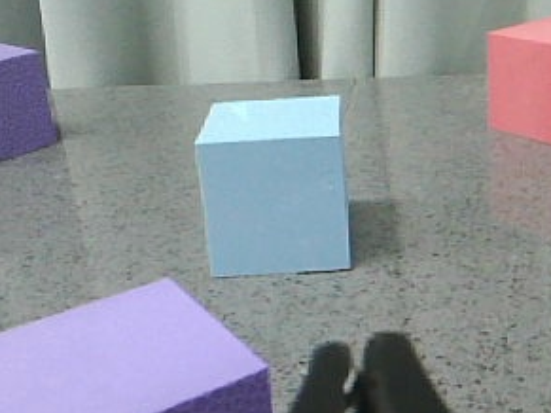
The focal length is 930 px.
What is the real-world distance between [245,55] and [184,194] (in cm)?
24.3

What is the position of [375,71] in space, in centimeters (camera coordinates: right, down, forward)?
(7.7, -10.4, 71.0)

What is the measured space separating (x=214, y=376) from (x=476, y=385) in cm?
12.3

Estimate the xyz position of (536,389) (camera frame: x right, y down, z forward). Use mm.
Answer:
(86, 60, 305)

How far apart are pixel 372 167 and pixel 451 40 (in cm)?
22.8

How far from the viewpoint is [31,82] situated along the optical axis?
58.2 cm

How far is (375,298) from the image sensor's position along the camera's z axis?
374 millimetres

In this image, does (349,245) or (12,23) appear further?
(12,23)

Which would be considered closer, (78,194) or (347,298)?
(347,298)

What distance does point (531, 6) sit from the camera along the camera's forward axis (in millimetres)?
700

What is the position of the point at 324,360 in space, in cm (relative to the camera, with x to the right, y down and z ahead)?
(0.6, 1.7, 10.6)

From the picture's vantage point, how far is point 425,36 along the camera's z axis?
0.69 metres

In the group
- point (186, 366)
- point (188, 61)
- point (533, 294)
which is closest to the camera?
point (186, 366)

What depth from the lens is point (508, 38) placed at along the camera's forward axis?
526mm

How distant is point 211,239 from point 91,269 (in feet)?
0.20

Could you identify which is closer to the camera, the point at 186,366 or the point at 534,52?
the point at 186,366

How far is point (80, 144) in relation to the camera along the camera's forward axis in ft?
1.96

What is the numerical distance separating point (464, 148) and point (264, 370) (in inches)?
13.17

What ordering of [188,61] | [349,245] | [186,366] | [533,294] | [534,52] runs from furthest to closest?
[188,61] > [534,52] > [349,245] > [533,294] > [186,366]

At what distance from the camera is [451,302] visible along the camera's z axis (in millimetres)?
365

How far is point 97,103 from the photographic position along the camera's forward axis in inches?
26.96

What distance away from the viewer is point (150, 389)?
218mm

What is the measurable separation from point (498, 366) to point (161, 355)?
13.8 centimetres
